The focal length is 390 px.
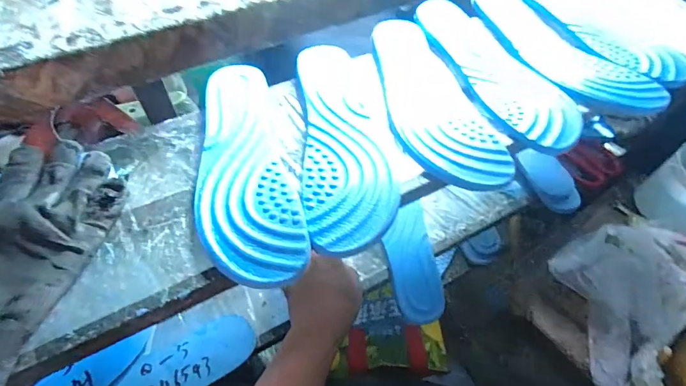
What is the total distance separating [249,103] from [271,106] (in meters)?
0.02

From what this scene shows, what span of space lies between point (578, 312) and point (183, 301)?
444mm

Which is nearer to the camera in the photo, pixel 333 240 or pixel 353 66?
pixel 333 240

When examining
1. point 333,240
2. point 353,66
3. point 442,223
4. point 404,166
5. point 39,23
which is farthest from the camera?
point 442,223

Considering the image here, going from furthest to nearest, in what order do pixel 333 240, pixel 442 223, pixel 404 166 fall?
pixel 442 223, pixel 404 166, pixel 333 240

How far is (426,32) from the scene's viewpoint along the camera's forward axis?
477 millimetres

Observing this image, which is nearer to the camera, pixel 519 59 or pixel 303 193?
pixel 303 193

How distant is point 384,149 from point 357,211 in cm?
7.9

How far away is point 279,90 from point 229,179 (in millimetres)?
131

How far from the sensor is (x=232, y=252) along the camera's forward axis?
301mm

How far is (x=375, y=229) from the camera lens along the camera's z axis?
315 millimetres

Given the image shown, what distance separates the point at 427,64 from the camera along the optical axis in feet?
1.48

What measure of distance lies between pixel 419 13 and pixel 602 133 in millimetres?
393

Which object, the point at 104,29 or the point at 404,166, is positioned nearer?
the point at 104,29

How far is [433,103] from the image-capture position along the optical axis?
1.352ft

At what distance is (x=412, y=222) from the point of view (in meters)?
0.54

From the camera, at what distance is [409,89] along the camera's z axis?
0.43 meters

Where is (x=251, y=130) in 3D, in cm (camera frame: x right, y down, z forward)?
(-9.2, -6.3, 38.9)

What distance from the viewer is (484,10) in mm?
506

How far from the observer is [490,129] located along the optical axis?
0.38 metres

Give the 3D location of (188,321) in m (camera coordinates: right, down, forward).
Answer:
(-0.182, 0.151, 0.455)

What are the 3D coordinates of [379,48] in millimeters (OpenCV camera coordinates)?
(44, -171, 458)

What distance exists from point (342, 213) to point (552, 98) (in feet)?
0.88
